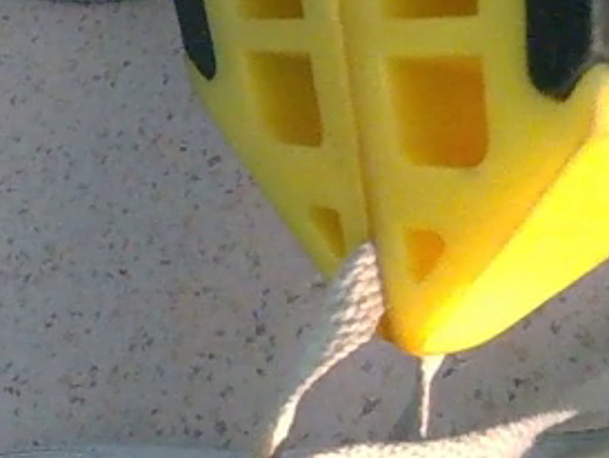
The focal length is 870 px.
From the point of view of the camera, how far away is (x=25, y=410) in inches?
10.03

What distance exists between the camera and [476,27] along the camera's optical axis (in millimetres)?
70

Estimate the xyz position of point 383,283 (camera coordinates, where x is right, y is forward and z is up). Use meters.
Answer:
(0.008, 0.089, -0.006)

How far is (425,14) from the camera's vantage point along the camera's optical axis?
7.8cm

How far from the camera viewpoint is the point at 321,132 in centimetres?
9.4

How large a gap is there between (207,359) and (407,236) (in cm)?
16.8

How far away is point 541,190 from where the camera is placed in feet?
0.235

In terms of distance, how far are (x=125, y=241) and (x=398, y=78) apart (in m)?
0.201

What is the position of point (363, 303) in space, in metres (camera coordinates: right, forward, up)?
(0.006, 0.089, -0.008)

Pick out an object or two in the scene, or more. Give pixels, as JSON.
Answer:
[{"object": "pale flat laces", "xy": [327, 361]}]

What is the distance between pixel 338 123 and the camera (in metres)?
0.085

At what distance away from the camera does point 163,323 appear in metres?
0.253

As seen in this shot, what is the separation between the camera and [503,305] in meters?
0.090

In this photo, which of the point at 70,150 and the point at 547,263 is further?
the point at 70,150

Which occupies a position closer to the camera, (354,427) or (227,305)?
(354,427)

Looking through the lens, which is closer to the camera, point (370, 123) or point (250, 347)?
point (370, 123)

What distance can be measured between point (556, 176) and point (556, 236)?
0.011 meters
